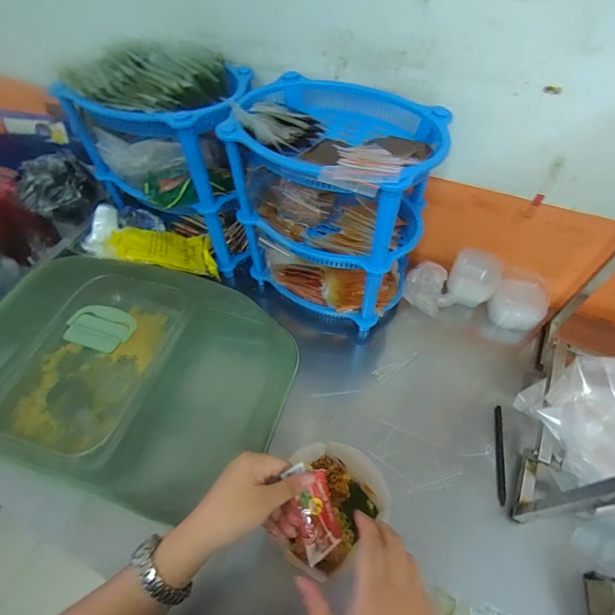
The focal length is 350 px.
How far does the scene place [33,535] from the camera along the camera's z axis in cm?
117.7

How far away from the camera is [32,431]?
20.19 inches

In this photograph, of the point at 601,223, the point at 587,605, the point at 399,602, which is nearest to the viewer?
the point at 399,602

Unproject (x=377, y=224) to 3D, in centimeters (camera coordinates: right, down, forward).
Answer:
(8.7, -10.4, 44.1)

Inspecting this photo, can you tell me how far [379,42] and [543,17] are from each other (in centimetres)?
18.5

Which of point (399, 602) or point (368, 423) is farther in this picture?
point (368, 423)

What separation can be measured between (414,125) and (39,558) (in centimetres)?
166.5

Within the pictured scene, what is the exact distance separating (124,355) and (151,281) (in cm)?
14.4

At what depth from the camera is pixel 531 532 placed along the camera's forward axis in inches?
17.96

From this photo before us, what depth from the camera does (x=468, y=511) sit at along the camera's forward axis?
46.8 centimetres

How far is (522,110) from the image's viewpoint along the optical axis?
46.1 centimetres

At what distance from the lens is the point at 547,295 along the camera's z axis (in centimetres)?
62.0

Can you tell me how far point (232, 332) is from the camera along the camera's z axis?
63.5 centimetres

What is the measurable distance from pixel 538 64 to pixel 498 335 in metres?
0.441

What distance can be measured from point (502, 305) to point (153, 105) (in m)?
0.633

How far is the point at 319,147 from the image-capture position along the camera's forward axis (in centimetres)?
48.9

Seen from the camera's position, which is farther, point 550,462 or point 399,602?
point 550,462

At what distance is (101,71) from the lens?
1.692 feet

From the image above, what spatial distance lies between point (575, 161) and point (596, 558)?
51.2 cm

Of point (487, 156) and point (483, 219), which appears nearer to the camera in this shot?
point (487, 156)

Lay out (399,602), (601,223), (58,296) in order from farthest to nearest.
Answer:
1. (58,296)
2. (601,223)
3. (399,602)

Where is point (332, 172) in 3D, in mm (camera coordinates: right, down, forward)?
(27, -150, 392)

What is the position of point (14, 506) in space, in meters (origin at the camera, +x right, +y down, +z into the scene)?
(-0.955, 0.648, 1.154)
